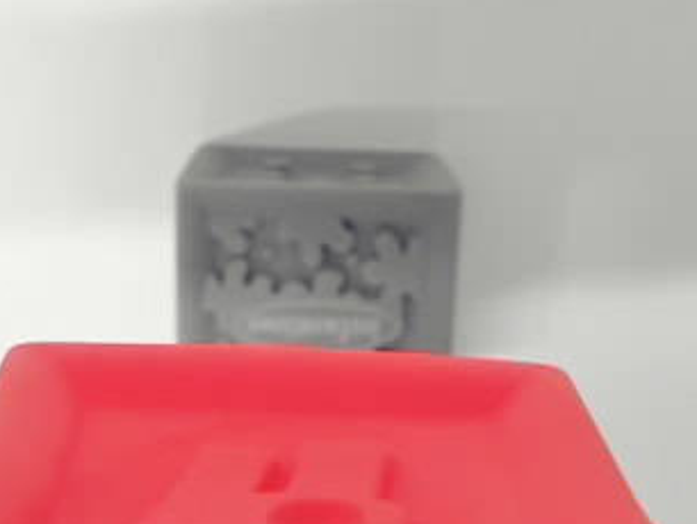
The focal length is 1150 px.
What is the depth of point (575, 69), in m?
0.260
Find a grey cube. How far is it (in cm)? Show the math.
Position in the image: (308, 244)
Endpoints: (178, 242), (456, 253)
Span in pixels = √((456 - 178)² + (253 - 242)²) = 278 px
Physical span ≈ 5.4 cm
Depth = focal length · physical span / span in pixels = 1150 · 5.4 / 278 = 22.3 cm
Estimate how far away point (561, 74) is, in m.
0.260
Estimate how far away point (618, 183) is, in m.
0.267
